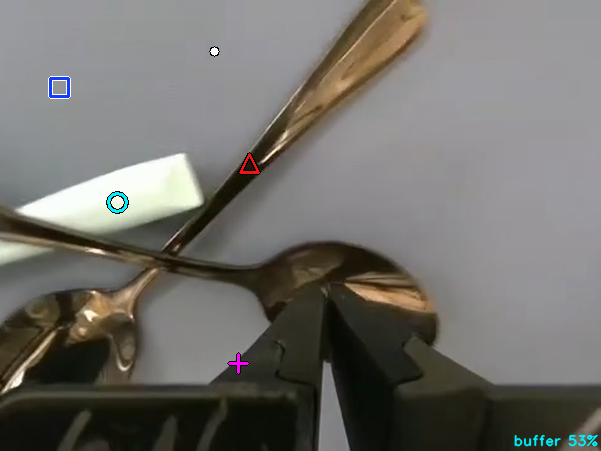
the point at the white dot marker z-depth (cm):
11
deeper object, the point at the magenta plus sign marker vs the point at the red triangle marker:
point at the red triangle marker
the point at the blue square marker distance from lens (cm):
11
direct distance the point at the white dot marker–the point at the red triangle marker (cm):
3
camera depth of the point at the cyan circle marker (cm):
11
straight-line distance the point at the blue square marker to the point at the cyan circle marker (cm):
4
